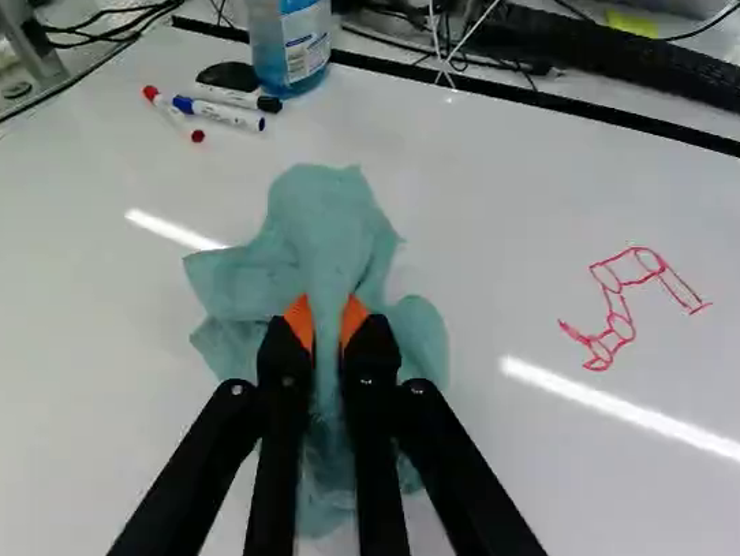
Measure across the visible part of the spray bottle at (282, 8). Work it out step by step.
Physical size ≈ 9.8 cm
Endpoints: (247, 10), (331, 6)
Size in the image = √((331 − 247)² + (10 − 6)²) = 84 px
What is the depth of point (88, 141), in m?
0.373
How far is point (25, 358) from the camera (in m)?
0.236
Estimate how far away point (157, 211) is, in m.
0.318
